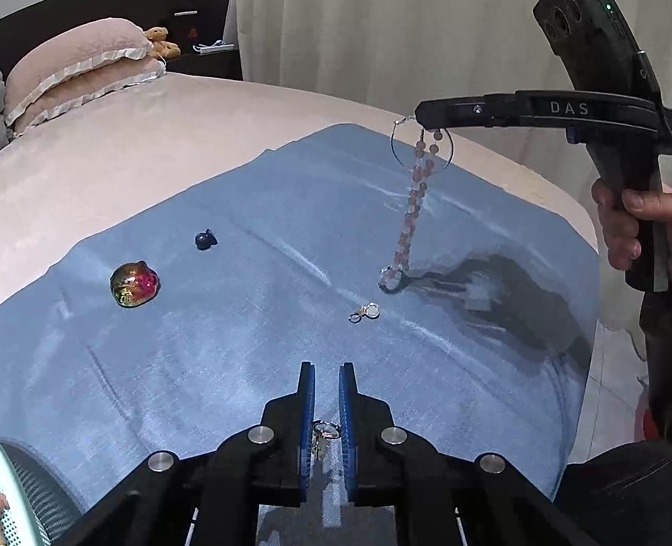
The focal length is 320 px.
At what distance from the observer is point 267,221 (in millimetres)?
333

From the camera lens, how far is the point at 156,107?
652mm

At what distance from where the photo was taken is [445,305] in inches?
10.84

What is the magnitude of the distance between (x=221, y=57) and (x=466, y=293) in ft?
5.575

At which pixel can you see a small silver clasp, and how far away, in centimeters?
(364, 312), 26.1 centimeters

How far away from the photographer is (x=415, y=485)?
0.188 ft

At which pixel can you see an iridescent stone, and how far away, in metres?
(134, 284), 0.236 metres

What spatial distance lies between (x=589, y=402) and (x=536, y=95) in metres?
0.266

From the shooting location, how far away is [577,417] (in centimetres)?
20.2

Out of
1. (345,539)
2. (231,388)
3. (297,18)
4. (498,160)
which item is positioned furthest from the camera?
(297,18)

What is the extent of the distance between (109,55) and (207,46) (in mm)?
755

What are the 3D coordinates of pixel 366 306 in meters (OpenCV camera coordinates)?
(0.025, 0.027, 0.266)

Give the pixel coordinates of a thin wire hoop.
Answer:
(422,148)

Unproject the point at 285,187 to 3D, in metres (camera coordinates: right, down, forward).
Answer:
(-0.060, -0.105, 0.381)

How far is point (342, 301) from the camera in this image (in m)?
0.268

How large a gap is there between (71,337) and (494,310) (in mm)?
380

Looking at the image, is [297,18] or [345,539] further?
[297,18]

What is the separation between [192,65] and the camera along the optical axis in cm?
123.8

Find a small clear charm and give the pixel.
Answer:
(390,278)

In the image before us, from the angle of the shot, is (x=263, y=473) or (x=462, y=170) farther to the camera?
(x=462, y=170)

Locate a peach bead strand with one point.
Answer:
[0,534]

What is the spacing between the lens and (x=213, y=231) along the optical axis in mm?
312
